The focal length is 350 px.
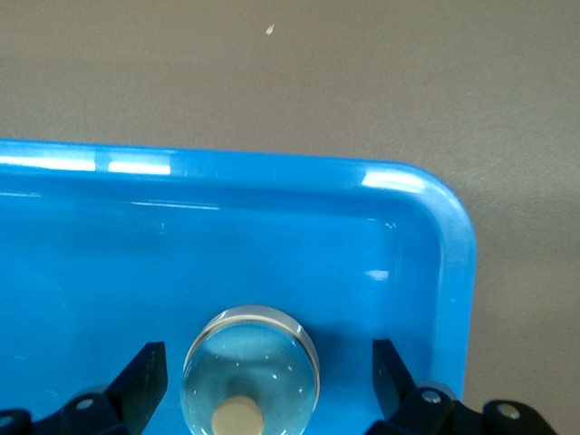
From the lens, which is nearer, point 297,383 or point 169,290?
point 297,383

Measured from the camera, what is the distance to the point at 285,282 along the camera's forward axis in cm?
17.0

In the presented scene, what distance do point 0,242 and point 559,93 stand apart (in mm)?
281

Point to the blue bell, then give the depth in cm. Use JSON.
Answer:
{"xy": [251, 372], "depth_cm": 14.0}

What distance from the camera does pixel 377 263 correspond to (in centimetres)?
16.6

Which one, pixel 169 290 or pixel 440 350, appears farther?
pixel 169 290

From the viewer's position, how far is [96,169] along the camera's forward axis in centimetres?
14.1

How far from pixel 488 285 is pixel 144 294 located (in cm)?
16.8

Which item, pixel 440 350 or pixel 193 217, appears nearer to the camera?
pixel 440 350

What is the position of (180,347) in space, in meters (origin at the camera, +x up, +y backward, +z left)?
(-0.064, -0.175, 0.056)

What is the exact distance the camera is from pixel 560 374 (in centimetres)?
16.8

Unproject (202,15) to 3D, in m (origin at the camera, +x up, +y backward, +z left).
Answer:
(0.098, -0.167, 0.043)

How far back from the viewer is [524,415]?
0.093m

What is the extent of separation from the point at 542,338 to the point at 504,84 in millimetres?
122

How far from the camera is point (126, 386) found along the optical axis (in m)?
0.115

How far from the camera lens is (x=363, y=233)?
165 mm

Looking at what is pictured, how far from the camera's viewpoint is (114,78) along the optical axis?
171 mm

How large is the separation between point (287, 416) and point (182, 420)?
6.9 cm
